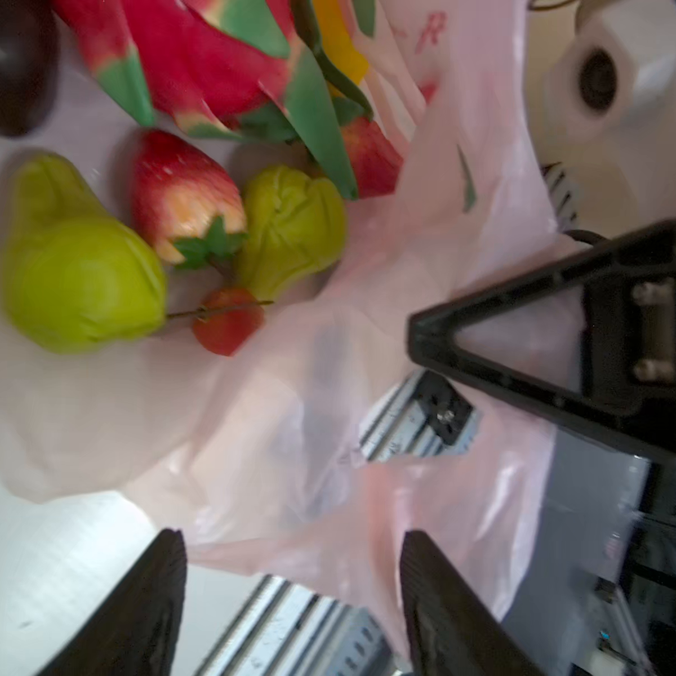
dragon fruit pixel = column 212, row 63
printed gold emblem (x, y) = No printed gold emblem visible.
